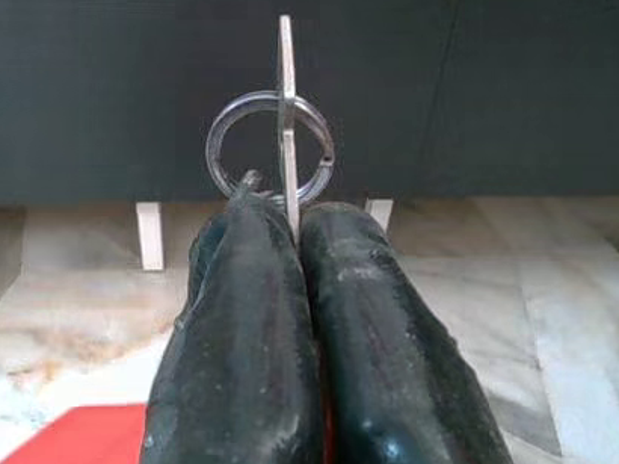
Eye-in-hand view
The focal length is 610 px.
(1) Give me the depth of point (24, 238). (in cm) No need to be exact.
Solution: 114
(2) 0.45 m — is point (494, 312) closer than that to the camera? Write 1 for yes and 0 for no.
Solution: 0
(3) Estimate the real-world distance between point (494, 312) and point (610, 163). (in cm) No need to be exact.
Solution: 31
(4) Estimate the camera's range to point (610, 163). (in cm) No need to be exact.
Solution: 100
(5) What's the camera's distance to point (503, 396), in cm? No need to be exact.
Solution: 95
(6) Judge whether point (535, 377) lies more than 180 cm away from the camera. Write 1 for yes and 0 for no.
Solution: 0
